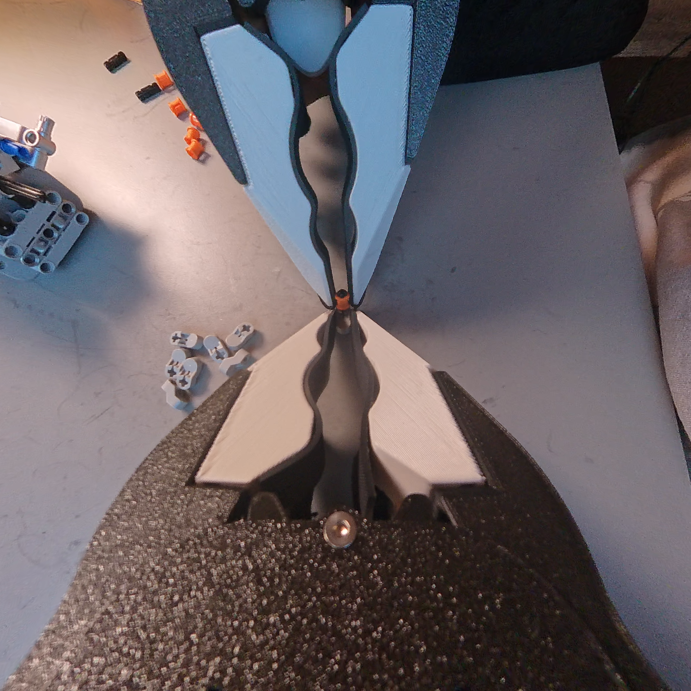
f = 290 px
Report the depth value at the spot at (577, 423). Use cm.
14 centimetres
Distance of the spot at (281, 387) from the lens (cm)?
9 centimetres
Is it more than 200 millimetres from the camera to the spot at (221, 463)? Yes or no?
No
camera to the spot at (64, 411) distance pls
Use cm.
15 centimetres
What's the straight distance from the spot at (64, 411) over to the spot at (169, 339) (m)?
0.06 metres
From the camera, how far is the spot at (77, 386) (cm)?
15 centimetres
